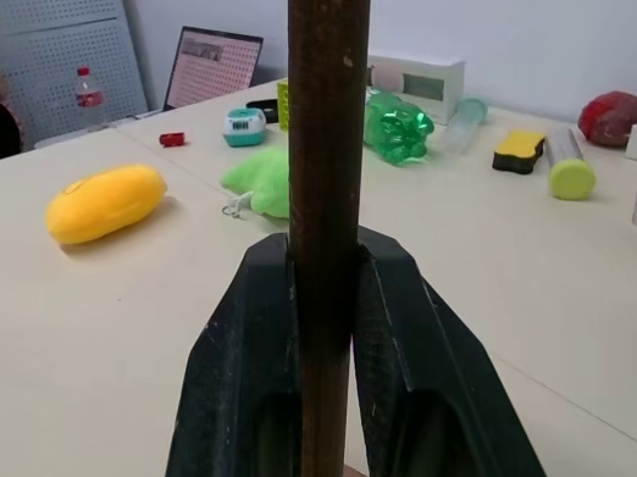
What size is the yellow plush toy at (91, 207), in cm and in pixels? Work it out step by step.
Actual span ≈ 10.8 cm
Edge pixels: (48, 226), (162, 178)
Apparent span = √((162 − 48)² + (226 − 178)²) = 124 px
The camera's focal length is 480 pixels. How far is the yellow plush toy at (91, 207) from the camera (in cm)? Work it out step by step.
Depth = focal length × actual span / apparent span = 480 × 10.8 / 124 = 41.8 cm
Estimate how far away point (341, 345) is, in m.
0.09
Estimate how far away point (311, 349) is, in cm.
8.9
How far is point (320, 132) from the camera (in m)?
0.07
